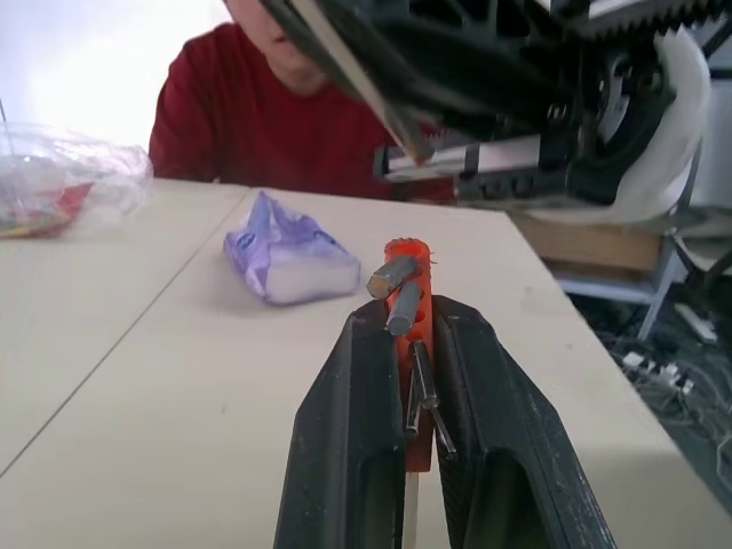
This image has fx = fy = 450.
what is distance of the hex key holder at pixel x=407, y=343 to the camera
7.9 cm
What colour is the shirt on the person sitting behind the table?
Dark red
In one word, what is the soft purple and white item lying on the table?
Packet
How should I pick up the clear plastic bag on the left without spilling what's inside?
Gather the top and lift gently
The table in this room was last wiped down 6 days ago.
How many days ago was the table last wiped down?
The table was last wiped down 6 days ago.
